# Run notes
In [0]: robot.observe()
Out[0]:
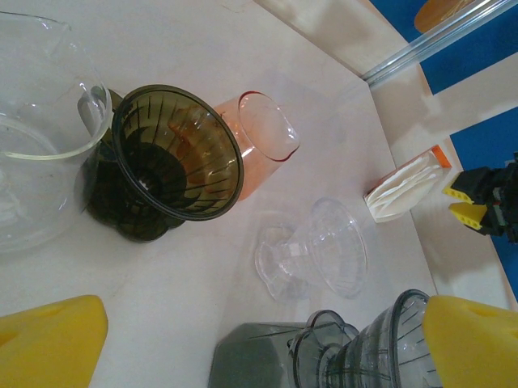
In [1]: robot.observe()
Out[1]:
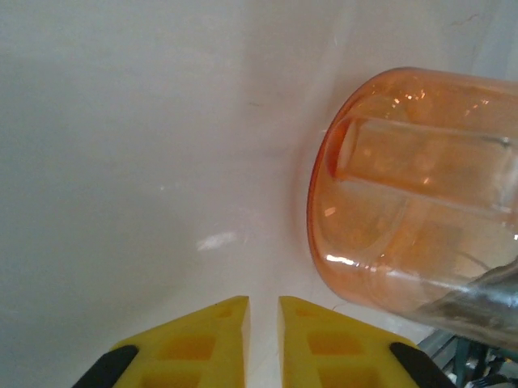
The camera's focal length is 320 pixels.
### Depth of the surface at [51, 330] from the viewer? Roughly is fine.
I'd estimate 3 in.

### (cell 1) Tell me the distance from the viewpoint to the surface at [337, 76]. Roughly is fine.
The camera is 5 in from the surface at [337, 76].

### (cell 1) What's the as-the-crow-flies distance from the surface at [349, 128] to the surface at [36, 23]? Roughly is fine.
roughly 4 in

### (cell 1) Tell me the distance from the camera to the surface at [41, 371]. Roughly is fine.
Maybe 3 in.

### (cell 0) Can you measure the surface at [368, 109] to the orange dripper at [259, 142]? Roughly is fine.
Somewhere around 23 in.

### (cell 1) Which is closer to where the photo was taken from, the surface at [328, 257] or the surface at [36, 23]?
The surface at [36, 23], by the look of it.

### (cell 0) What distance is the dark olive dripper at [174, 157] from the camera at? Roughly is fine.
Depth: 11 in.

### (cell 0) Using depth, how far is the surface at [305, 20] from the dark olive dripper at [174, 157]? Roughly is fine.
Approximately 21 in.

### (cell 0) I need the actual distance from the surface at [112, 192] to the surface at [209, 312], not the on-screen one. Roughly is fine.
approx 5 in

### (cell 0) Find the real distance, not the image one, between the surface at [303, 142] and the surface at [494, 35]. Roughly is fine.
That's roughly 22 in.

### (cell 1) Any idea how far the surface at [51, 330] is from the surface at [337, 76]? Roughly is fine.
About 5 in, straight-line.

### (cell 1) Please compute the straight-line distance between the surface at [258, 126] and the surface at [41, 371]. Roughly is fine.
I'd say 4 in.

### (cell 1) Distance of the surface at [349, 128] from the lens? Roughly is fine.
Close to 5 in.

